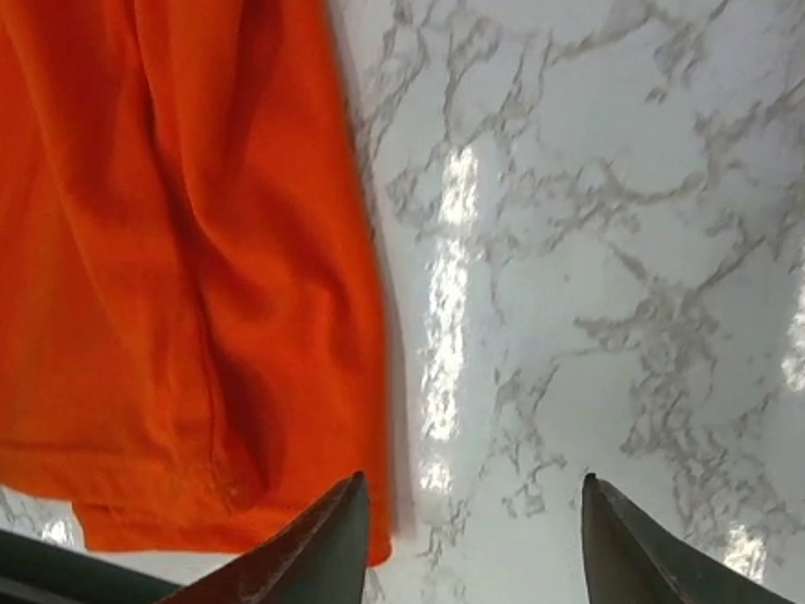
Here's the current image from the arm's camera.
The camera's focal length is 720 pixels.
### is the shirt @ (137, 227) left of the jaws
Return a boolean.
True

